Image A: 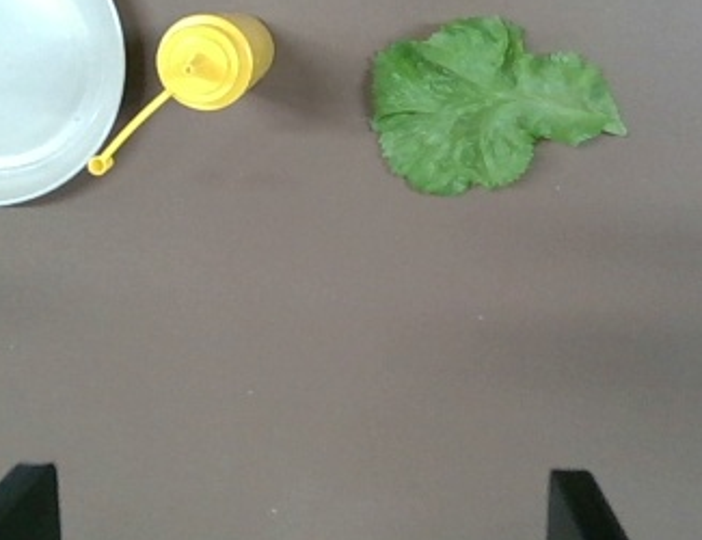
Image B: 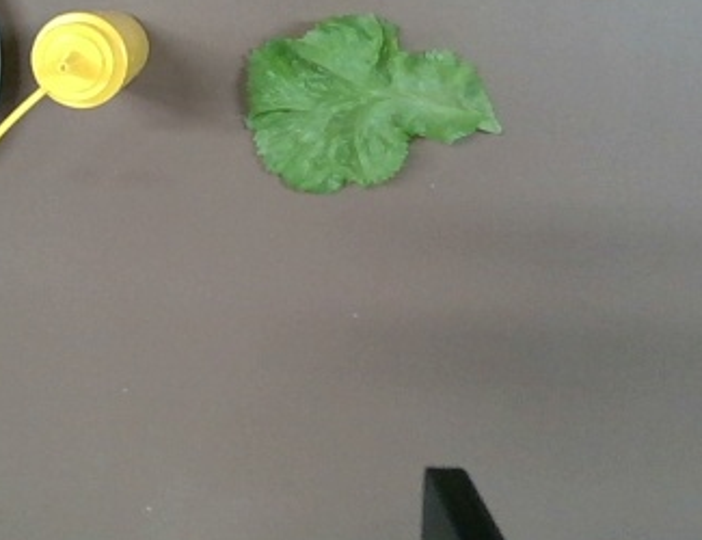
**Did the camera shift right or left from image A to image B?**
Right.

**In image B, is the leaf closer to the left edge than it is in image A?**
Yes.

